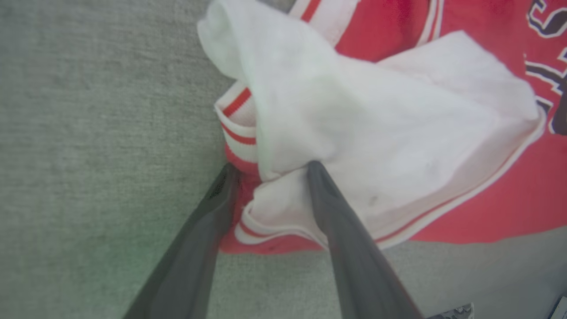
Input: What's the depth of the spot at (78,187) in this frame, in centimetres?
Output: 7.9
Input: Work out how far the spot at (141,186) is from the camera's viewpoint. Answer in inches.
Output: 3.3
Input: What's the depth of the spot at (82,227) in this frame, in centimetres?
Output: 8.2
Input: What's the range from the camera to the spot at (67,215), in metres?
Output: 0.080
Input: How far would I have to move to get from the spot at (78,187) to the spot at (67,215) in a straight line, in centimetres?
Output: 1.3
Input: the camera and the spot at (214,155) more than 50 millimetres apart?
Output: yes
